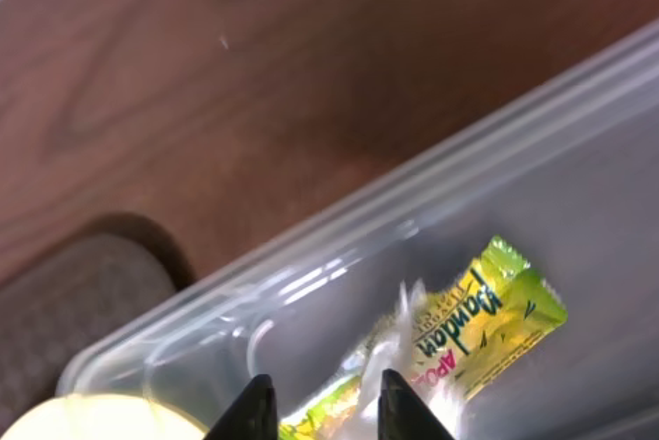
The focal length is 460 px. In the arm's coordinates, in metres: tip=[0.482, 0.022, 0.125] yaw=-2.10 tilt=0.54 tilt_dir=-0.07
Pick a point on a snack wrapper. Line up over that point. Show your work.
Snack wrapper: pixel (459, 331)
Where the gripper would land: (381, 338)
Offset right in the image ≈ 0.033 m
Offset up in the image ≈ 0.004 m
Image right, in the arm's axes = (cos(yaw), sin(yaw)) = (cos(-2.10), sin(-2.10)) = (-0.505, -0.863)
Image up, in the arm's axes = (-sin(yaw), cos(yaw)) = (0.863, -0.505)
Move = offset right · image right + offset up · image up = 0.033 · (-0.505, -0.863) + 0.004 · (0.863, -0.505) = (-0.013, -0.030) m
Goal = tip + move = (0.482, 0.022) + (-0.013, -0.030) = (0.469, -0.008) m
Distance to move = √((-0.013)² + (-0.030)²) = 0.033 m
Lined up before moving (within 0.02 m)? 0.033 ≥ 0.02, so no
